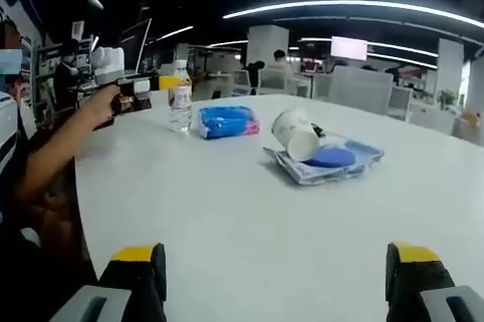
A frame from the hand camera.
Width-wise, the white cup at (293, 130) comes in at 55 millimetres.
